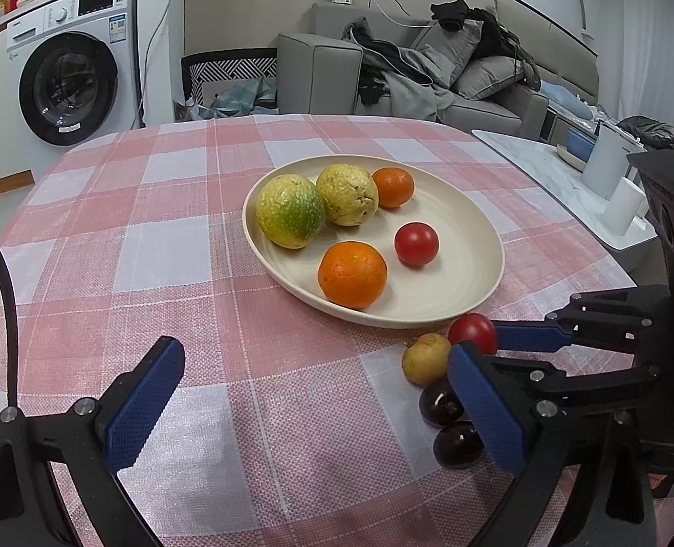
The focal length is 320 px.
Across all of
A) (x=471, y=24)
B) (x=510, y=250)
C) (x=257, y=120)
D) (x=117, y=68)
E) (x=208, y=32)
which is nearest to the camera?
(x=510, y=250)

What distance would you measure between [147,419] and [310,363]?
0.319ft

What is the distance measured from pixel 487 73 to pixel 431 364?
174.6 centimetres

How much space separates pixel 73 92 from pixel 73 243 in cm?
137.0

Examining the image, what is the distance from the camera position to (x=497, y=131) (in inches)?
51.96

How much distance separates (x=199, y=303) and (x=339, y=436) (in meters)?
0.11

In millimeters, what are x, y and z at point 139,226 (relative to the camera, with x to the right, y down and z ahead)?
(-163, -37, 222)

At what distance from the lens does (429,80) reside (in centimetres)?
110.0

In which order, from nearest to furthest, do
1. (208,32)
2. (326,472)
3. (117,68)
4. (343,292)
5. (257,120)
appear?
(326,472) → (343,292) → (257,120) → (117,68) → (208,32)

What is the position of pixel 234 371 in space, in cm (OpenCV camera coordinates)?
(-5.3, 5.2, 15.3)

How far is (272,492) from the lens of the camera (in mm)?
113

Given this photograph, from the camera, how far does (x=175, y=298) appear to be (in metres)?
0.18

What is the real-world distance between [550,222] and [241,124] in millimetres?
438

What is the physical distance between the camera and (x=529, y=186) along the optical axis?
0.39 metres

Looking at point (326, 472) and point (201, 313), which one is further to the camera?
point (201, 313)

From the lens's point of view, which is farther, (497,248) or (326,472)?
(497,248)

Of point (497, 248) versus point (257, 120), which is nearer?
point (497, 248)

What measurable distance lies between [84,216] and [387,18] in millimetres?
1764

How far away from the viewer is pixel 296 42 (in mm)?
1030

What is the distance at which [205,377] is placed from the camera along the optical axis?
147mm

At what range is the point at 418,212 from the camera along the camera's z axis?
277 mm

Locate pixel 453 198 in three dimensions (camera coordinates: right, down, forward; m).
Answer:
(0.108, -0.067, 0.271)

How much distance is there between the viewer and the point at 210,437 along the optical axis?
0.412 ft
